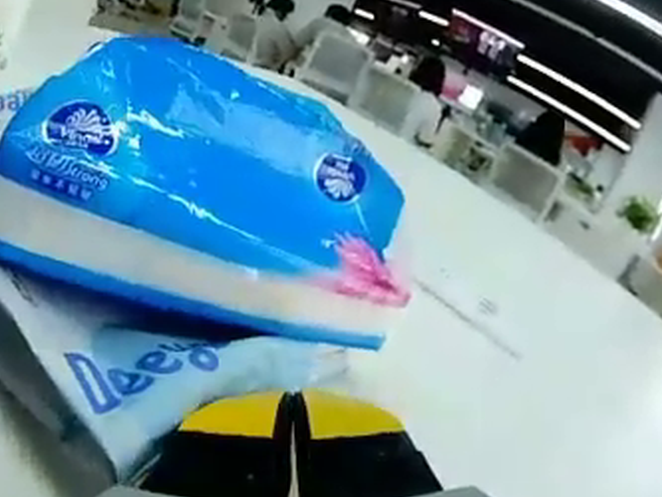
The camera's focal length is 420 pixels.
farther from lens, the point at (426, 452) or the point at (472, 418) = point at (472, 418)
camera range to the point at (378, 360) (cm) = 17.7
distance camera to the point at (444, 205) (cm) = 49.8
camera-to-point at (543, 205) distance (cm) = 233.0
depth reading for the point at (545, 136) (cm) = 224.5
Euclidean the point at (472, 418)–the point at (545, 136) (cm) = 252.0
straight-line distance the point at (543, 279) to the point at (543, 205) (cm) = 219.6
Euclidean distance the point at (378, 360) to the point at (444, 205) (cm) = 35.6
